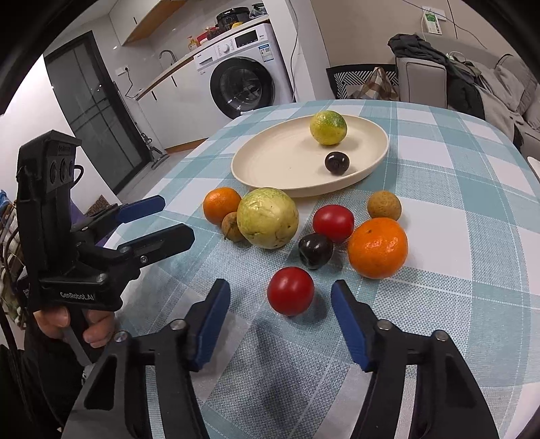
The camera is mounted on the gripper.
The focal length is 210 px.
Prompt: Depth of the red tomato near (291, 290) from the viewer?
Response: Around 11 centimeters

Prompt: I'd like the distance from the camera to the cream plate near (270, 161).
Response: Around 27 centimeters

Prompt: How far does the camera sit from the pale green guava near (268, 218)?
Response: Around 14 centimeters

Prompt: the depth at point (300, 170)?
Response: Around 23 centimeters

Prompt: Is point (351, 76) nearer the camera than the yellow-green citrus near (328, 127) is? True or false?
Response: False

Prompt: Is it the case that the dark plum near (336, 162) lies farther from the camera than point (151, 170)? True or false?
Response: False

